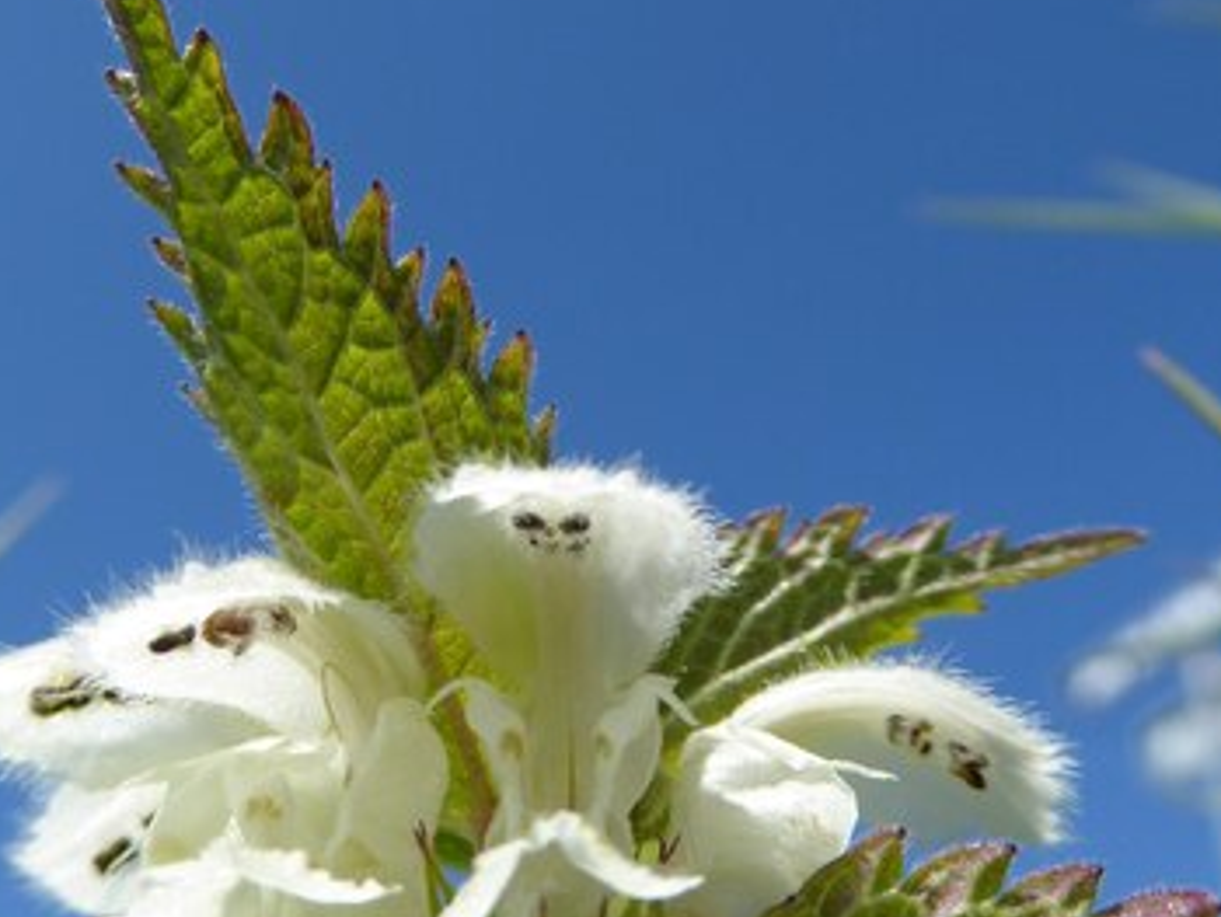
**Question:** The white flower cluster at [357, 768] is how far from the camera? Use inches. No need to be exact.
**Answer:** Measured from the camera, the white flower cluster at [357, 768] is 4in away.

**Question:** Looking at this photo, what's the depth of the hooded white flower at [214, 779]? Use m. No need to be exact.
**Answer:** Along the camera's viewing axis, the hooded white flower at [214, 779] is 0.11m out.

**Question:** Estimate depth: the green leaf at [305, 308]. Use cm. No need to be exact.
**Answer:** Along the camera's viewing axis, the green leaf at [305, 308] is 11cm out.

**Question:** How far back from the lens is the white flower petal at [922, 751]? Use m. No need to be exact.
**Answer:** In camera coordinates, the white flower petal at [922, 751] has a depth of 0.11m.

